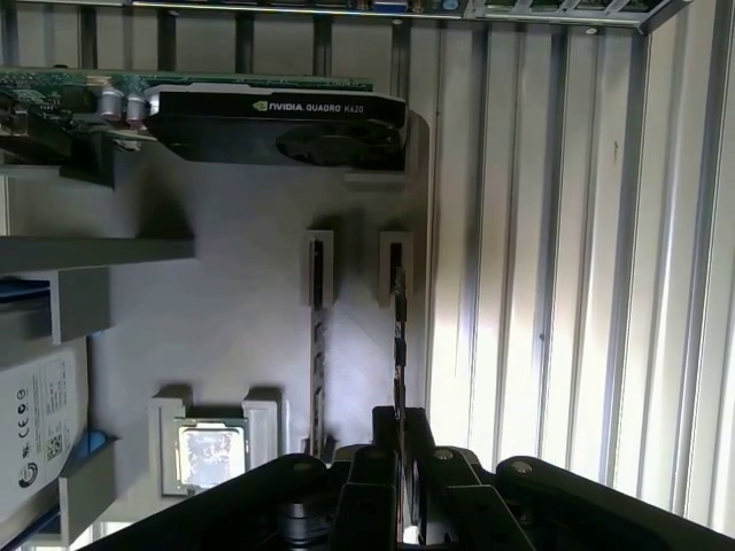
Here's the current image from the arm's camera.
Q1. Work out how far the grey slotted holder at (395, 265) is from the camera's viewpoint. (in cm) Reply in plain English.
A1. In camera coordinates, the grey slotted holder at (395, 265) has a depth of 22.0cm.

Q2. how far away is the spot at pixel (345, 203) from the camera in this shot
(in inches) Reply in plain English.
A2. Relative to the camera, the spot at pixel (345, 203) sits at a depth of 8.8in.

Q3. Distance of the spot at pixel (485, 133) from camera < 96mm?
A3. no

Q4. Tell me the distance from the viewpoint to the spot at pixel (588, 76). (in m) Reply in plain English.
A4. The distance between the lens and the spot at pixel (588, 76) is 0.224m.

